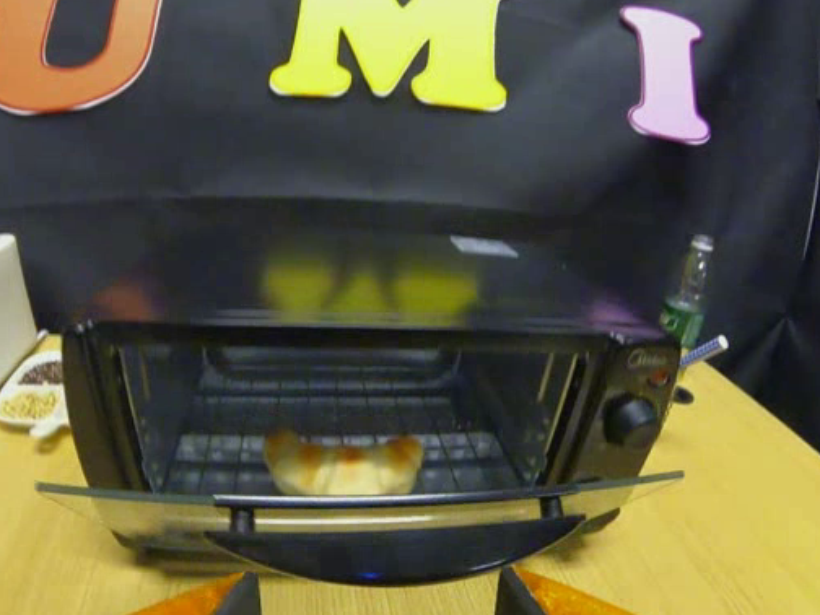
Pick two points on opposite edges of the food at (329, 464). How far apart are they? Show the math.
Actual span ≈ 8.9 cm
Edge pixels: (266, 461), (419, 469)
Span in the image = √((419 − 266)² + (469 − 461)²) = 153 px
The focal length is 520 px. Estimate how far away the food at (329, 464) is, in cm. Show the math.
Distance = focal length × actual span ÷ span in the image = 520 × 8.9 ÷ 153 = 30.2 cm
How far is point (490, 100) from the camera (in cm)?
63.8
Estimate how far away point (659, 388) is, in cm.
26.0
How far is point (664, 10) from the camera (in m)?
0.565
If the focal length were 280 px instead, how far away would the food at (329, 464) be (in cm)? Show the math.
Distance = focal length × actual span ÷ span in the image = 280 × 8.9 ÷ 153 = 16.3 cm
